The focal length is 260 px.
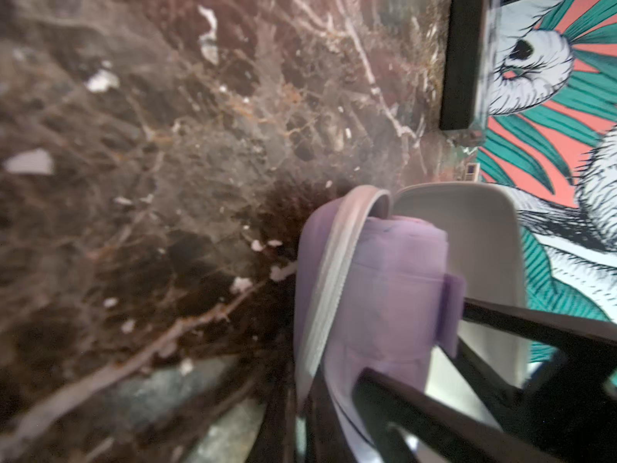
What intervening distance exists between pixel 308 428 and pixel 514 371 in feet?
0.490

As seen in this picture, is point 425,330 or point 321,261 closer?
point 321,261

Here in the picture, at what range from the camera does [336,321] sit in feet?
0.333

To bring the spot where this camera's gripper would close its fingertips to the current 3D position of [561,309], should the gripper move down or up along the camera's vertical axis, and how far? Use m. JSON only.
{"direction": "down", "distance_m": 0.092}

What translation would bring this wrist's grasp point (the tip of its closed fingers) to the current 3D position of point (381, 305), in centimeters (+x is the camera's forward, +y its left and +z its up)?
(0.3, -3.2, 2.2)

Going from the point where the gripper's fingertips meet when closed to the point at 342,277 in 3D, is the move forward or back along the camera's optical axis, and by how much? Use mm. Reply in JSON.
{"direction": "back", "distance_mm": 18}

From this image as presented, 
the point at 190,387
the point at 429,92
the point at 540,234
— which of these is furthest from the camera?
the point at 540,234

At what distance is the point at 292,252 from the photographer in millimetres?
108

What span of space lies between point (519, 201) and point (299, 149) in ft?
2.109

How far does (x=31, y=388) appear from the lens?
1.91 inches

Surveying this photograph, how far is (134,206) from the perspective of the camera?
0.059 meters

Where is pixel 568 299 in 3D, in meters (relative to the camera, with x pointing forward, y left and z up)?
(0.525, -0.494, -0.120)

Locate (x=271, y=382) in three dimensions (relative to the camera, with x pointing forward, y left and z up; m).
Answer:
(0.107, 0.016, -0.058)

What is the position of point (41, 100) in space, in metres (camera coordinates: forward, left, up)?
(0.045, 0.049, 0.023)

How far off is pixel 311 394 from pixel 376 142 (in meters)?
0.134

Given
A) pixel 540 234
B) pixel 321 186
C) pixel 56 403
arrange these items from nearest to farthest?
pixel 56 403, pixel 321 186, pixel 540 234

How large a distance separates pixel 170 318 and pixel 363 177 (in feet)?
0.391

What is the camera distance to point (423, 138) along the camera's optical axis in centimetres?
24.1

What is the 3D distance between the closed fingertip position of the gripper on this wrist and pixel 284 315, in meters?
0.021

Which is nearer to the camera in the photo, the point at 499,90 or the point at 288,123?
the point at 288,123

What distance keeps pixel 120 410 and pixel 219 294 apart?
0.035m

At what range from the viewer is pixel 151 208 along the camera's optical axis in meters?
0.062

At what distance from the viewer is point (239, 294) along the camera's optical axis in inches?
3.47

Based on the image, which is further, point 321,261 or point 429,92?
point 429,92

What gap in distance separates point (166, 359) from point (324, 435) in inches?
1.78

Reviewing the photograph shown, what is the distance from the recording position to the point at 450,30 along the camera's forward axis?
0.264 meters

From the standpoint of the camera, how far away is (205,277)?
0.077 metres
